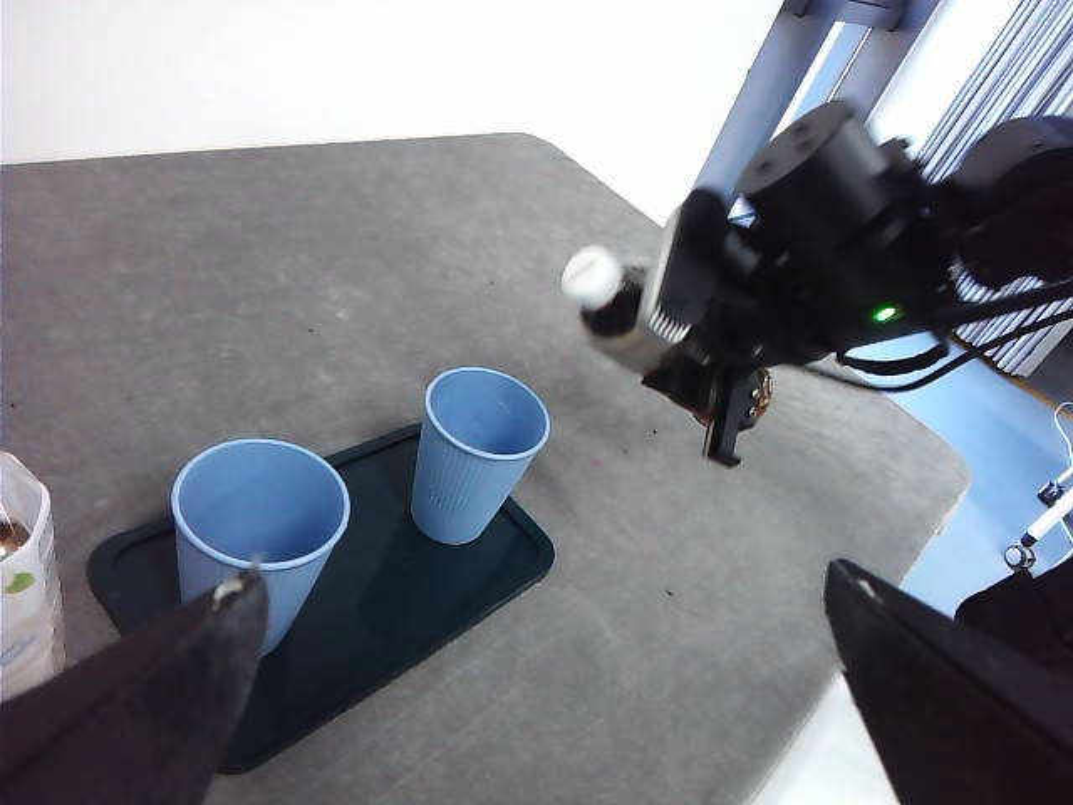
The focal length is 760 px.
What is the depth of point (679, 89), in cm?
143.7
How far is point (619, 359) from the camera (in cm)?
43.7
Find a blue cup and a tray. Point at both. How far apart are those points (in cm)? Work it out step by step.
Blue cup: pixel (265, 502), depth ≈ 42.6 cm
Tray: pixel (396, 594), depth ≈ 49.6 cm
Difference in the image plane ≈ 9.1 cm
Depth difference = 49.6 - 42.6 = 7.0 cm
Total distance = √(difference in the image plane² + depth difference²) = √(9.1² + 7.0²) = 11.5 cm
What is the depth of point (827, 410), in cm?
88.0
